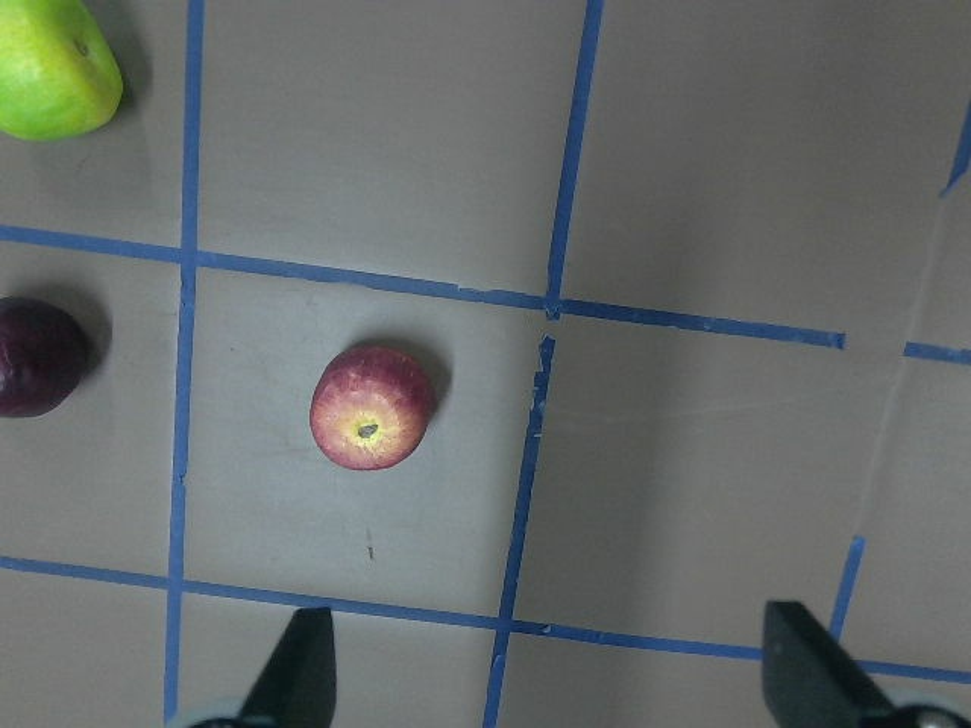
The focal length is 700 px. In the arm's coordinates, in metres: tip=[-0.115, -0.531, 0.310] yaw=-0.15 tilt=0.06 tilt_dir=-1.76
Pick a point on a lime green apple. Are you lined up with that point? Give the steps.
Lime green apple: at (58, 67)
Spot straight below the gripper: (512, 368)
Error right in the image ≈ -0.241 m
Error up in the image ≈ 0.181 m
Image right, in the arm's axes = (cos(yaw), sin(yaw)) = (cos(-0.15), sin(-0.15)) = (0.989, -0.149)
Image up, in the arm's axes = (-sin(yaw), cos(yaw)) = (0.149, 0.989)
Move = error right * image right + error up * image up = -0.241 * (0.989, -0.149) + 0.181 * (0.149, 0.989) = (-0.211, 0.215) m
New position = tip + move = (-0.115, -0.531) + (-0.211, 0.215) = (-0.326, -0.316) m
Distance to move = sqrt((-0.211)^2 + 0.215^2) = 0.301 m
Lined up (within 0.02 m)? 0.301 >= 0.02, so no
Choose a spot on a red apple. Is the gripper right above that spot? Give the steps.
Red apple: at (372, 405)
Spot straight below the gripper: (512, 368)
Error right in the image ≈ -0.085 m
Error up in the image ≈ -0.009 m
Image right, in the arm's axes = (cos(yaw), sin(yaw)) = (cos(-0.15), sin(-0.15)) = (0.989, -0.149)
Image up, in the arm's axes = (-sin(yaw), cos(yaw)) = (0.149, 0.989)
Move = error right * image right + error up * image up = -0.085 * (0.989, -0.149) + (-0.009) * (0.149, 0.989) = (-0.085, 0.004) m
New position = tip + move = (-0.115, -0.531) + (-0.085, 0.004) = (-0.200, -0.527) m
Distance to move = sqrt((-0.085)^2 + 0.004^2) = 0.085 m
Lined up (within 0.02 m)? 0.085 >= 0.02, so no
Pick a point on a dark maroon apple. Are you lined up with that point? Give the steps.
Dark maroon apple: at (41, 342)
Spot straight below the gripper: (512, 368)
Error right in the image ≈ -0.284 m
Error up in the image ≈ 0.031 m
Image right, in the arm's axes = (cos(yaw), sin(yaw)) = (cos(-0.15), sin(-0.15)) = (0.989, -0.149)
Image up, in the arm's axes = (-sin(yaw), cos(yaw)) = (0.149, 0.989)
Move = error right * image right + error up * image up = -0.284 * (0.989, -0.149) + 0.031 * (0.149, 0.989) = (-0.276, 0.073) m
New position = tip + move = (-0.115, -0.531) + (-0.276, 0.073) = (-0.391, -0.458) m
Distance to move = sqrt((-0.276)^2 + 0.073^2) = 0.285 m
Lined up (within 0.02 m)? 0.285 >= 0.02, so no
